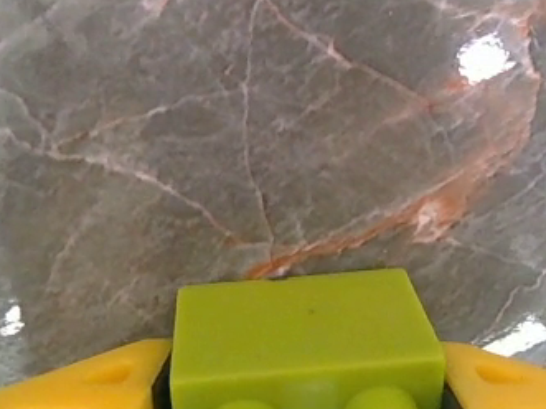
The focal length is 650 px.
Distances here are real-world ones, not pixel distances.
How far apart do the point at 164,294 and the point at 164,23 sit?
37 millimetres

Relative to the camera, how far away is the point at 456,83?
3.19 inches

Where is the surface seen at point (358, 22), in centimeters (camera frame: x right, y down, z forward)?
(1.0, -2.2, 7.6)

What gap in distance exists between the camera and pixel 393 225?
3.53 inches

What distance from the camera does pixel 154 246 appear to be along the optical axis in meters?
0.088

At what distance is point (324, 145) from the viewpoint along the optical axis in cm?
8.3

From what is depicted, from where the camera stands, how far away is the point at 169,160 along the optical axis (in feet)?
0.269

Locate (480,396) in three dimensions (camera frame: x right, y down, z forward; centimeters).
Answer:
(2.3, 2.1, 7.5)

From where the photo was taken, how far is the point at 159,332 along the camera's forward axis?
0.094 metres

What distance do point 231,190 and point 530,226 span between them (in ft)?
0.141

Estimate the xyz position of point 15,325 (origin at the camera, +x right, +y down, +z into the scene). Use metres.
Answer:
(-0.035, 0.016, 0.091)

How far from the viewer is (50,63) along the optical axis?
75mm

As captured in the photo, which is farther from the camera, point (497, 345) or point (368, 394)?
point (497, 345)

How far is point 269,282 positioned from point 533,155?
0.131 ft

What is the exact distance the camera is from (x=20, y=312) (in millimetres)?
90

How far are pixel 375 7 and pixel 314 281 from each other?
37 millimetres

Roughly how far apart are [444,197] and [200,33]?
4.0 cm

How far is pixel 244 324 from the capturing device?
8.3 cm

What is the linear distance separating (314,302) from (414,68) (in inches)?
1.29
